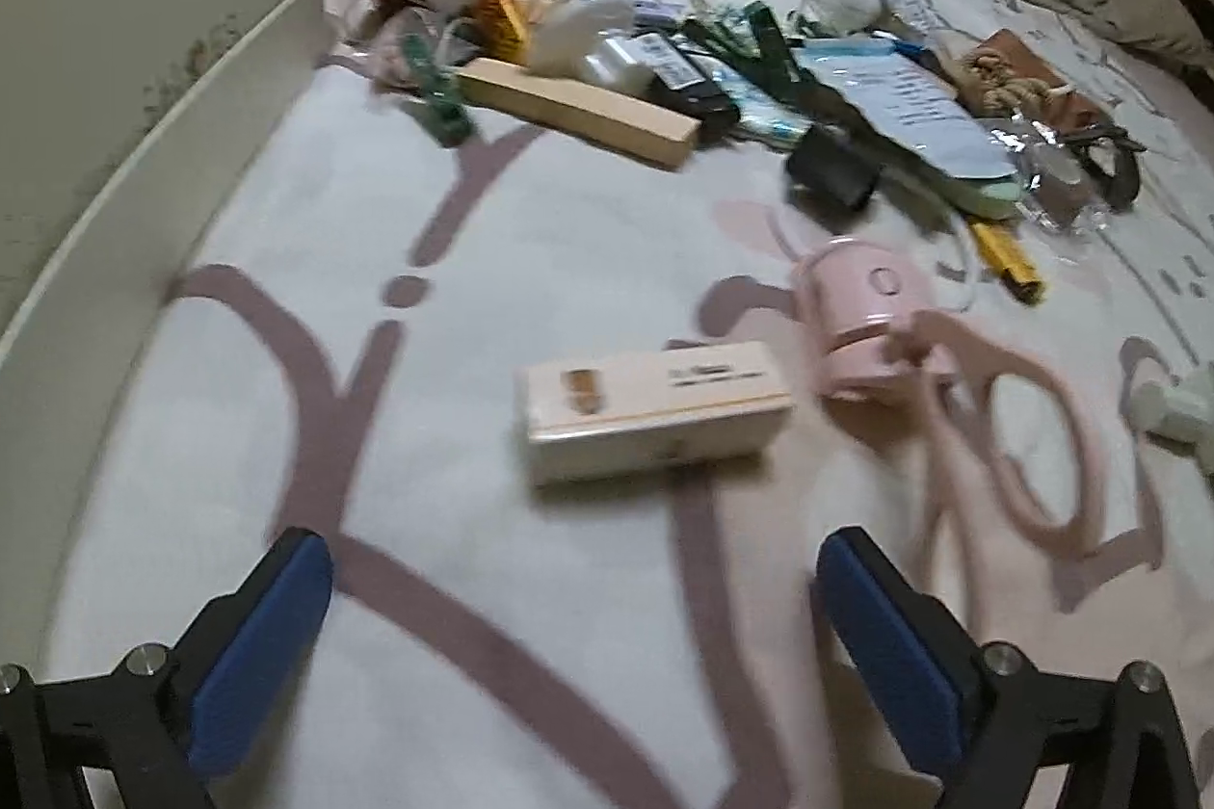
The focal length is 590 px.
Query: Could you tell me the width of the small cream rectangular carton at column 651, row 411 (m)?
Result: It measures about 0.025 metres.
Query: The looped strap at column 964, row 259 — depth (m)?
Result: The camera is 0.183 metres from the looped strap at column 964, row 259.
